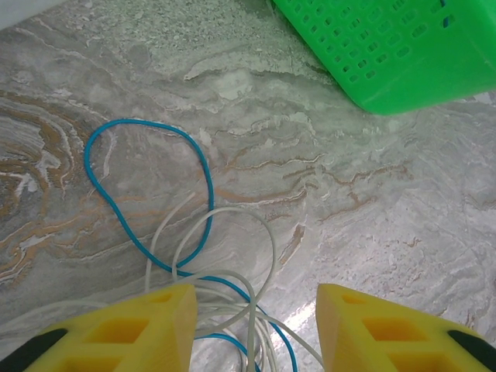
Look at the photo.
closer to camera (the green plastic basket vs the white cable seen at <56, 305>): the white cable
